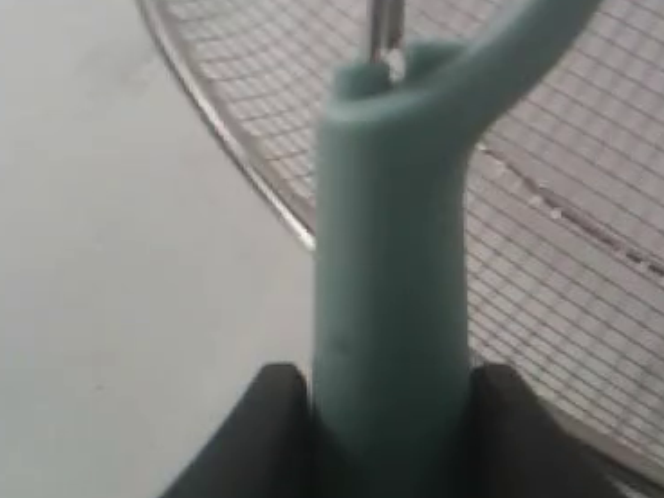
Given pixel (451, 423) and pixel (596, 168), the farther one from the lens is pixel (596, 168).
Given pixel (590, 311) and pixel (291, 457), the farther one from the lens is pixel (590, 311).
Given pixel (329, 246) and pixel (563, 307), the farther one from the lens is pixel (563, 307).
